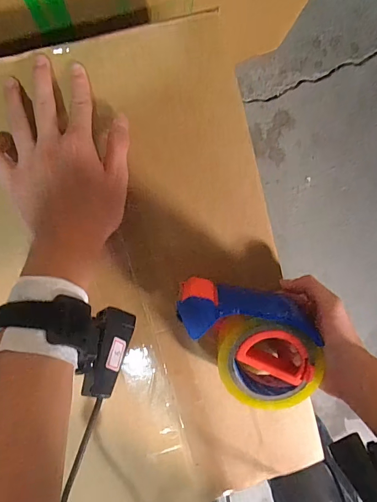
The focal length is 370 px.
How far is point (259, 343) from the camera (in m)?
0.356
